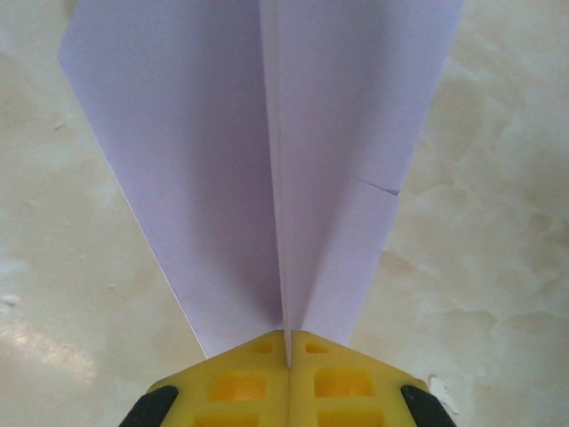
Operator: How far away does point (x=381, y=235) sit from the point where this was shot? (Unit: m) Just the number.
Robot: 0.106
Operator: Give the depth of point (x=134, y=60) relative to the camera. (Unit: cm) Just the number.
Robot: 8.9
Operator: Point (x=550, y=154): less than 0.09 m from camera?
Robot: No
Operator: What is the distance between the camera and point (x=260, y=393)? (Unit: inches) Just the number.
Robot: 2.8
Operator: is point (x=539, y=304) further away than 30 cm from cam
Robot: No
